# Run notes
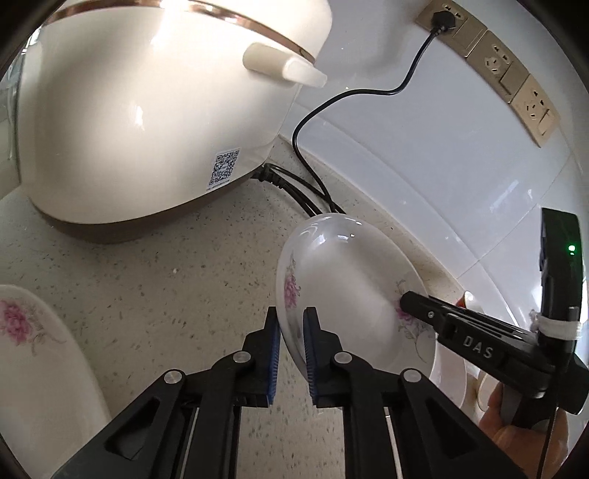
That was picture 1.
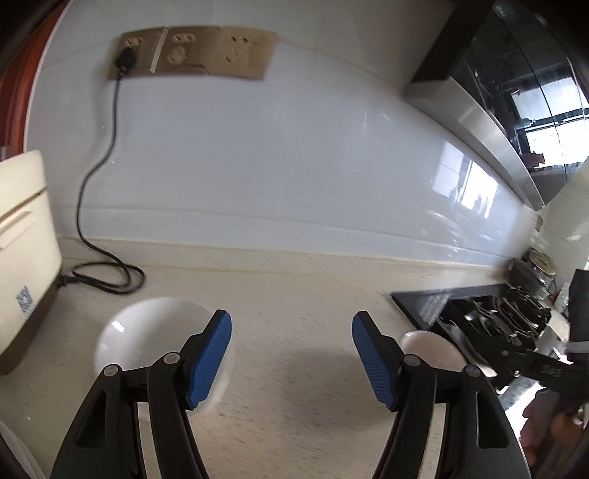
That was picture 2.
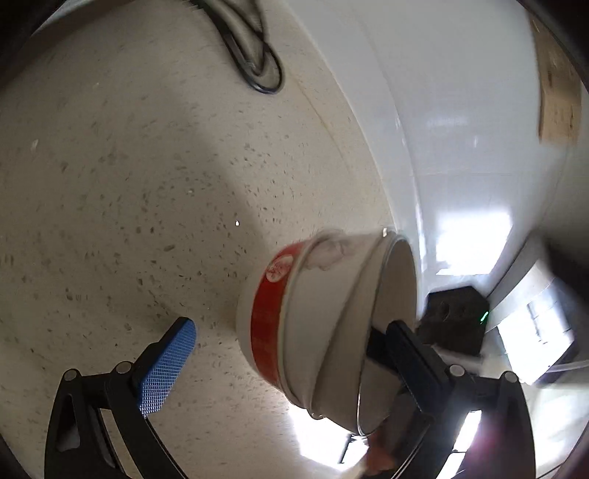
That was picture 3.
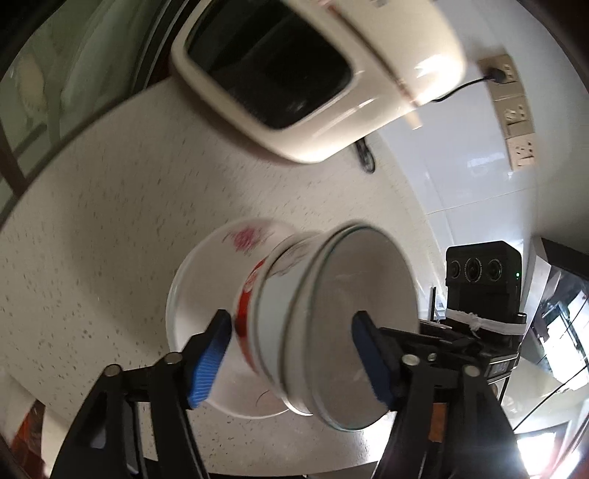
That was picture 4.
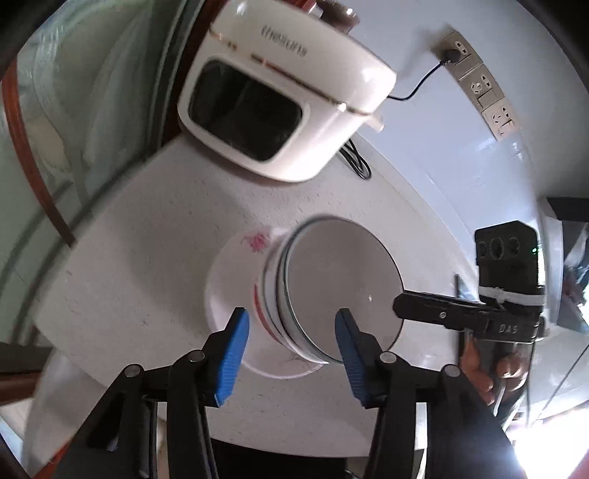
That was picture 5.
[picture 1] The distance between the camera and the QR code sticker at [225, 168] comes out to 6 in.
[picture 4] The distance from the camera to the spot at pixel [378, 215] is 16 in.
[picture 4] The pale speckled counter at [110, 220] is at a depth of 5 in.
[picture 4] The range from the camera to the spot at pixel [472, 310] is 5 in.
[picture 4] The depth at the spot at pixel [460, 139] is 12 in.
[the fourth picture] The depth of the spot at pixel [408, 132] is 14 in.
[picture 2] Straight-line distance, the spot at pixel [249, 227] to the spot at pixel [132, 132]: 10 in.
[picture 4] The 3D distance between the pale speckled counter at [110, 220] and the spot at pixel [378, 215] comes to 16 in.
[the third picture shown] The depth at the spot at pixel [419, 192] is 13 in.
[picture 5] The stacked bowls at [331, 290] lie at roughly 6 in from the camera.
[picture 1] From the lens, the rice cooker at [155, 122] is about 3 in away.
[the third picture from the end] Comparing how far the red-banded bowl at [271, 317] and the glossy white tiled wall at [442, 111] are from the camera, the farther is the glossy white tiled wall.
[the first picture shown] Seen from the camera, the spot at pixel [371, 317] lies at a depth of 6 in.
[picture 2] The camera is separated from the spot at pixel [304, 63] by 10 in.
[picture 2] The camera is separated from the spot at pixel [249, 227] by 14 in.
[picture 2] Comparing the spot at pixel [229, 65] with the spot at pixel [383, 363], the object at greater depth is the spot at pixel [229, 65].
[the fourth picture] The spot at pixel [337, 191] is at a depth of 13 in.
